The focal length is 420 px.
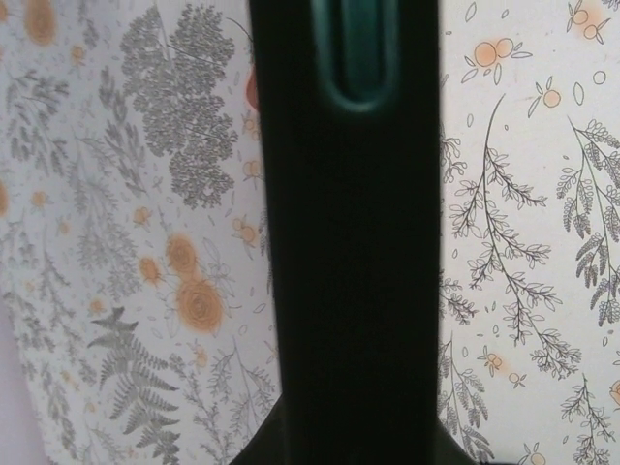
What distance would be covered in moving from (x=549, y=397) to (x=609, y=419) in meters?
0.031

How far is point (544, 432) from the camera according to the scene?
0.764 feet

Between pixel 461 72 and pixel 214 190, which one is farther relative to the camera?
pixel 214 190

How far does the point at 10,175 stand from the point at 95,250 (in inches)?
5.08

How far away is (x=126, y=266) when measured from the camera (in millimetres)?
372

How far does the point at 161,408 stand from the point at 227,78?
0.284 m

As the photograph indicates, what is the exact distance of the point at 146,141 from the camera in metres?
0.339

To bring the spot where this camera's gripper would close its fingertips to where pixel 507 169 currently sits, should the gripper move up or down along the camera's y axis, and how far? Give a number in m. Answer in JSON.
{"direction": "up", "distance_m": 0.069}

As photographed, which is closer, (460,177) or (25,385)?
(460,177)

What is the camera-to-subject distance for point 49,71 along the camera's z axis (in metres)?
0.378

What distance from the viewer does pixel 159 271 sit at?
35.4 centimetres

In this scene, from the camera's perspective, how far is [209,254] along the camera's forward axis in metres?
0.327

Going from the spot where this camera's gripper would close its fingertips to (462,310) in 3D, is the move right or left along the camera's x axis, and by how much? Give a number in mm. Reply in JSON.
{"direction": "right", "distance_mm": 82}

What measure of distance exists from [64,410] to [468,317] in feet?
1.377

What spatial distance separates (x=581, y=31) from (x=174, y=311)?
13.18 inches

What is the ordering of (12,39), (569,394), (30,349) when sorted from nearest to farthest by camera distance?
(569,394)
(12,39)
(30,349)

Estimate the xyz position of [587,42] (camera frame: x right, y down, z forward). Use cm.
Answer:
(13.9, -9.5, 19.7)

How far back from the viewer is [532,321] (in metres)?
0.227

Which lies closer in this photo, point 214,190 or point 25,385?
point 214,190

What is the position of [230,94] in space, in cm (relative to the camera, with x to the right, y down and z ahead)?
(-5.5, -9.7, 29.8)

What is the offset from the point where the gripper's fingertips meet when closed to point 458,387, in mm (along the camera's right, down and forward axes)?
(83, 62, 158)

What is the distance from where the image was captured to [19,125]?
40.7 centimetres

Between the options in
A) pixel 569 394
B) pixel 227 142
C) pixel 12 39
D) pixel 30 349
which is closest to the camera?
pixel 569 394

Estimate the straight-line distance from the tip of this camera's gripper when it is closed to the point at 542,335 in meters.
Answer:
0.181

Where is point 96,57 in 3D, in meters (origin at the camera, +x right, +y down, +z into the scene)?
(-0.172, -0.142, 0.351)

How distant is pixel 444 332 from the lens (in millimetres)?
252

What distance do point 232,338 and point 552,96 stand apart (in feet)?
0.885
